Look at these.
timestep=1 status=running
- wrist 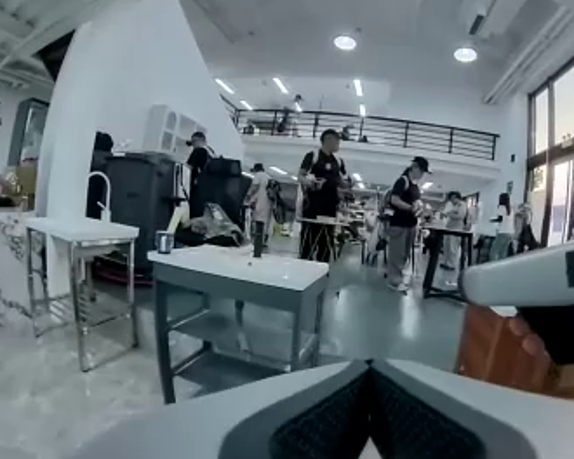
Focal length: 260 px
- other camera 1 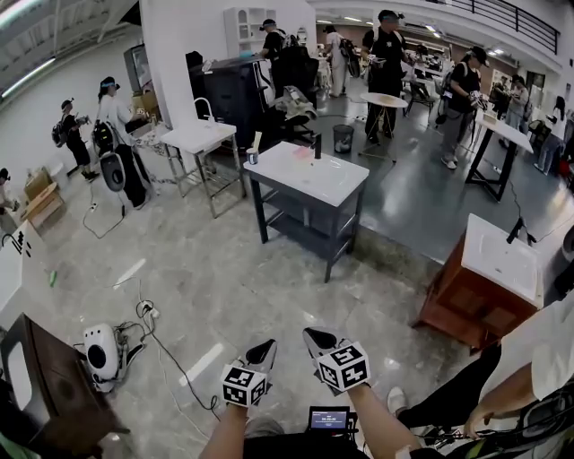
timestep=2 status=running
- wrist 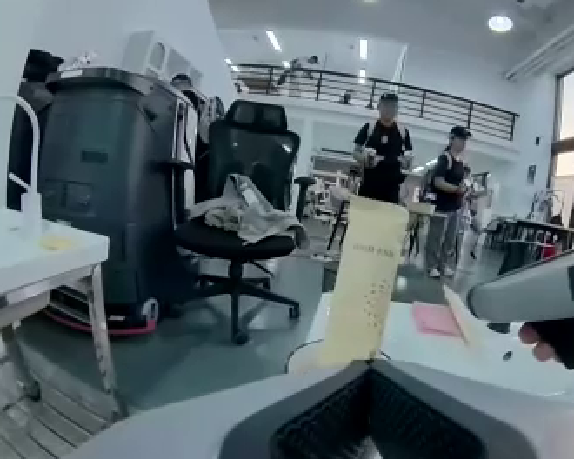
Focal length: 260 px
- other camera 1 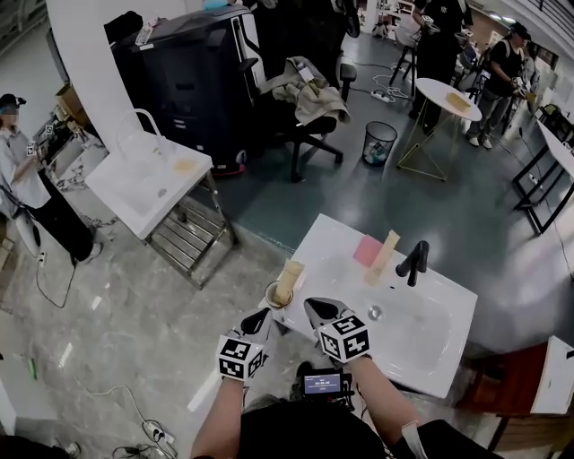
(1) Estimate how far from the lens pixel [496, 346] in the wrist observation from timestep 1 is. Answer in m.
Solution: approximately 0.7 m
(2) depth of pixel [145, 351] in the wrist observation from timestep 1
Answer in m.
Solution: approximately 1.7 m
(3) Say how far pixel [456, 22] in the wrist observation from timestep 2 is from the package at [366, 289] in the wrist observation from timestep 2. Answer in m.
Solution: approximately 7.2 m
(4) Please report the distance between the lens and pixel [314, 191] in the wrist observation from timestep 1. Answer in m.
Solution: approximately 2.6 m
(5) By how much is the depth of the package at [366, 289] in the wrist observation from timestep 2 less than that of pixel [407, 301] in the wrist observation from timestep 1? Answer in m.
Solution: 2.2 m
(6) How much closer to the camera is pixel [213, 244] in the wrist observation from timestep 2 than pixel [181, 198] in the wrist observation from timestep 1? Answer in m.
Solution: 1.3 m
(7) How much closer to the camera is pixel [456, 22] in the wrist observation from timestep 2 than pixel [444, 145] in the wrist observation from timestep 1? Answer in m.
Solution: 1.6 m
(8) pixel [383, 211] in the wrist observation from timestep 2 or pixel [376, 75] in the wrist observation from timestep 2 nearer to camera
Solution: pixel [383, 211] in the wrist observation from timestep 2
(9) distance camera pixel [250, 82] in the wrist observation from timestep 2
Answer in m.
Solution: approximately 6.6 m
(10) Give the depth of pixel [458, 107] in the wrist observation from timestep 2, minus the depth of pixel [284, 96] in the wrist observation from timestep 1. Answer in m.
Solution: -2.6 m
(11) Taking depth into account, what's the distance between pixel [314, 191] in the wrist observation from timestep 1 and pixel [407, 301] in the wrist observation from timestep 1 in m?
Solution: approximately 1.5 m
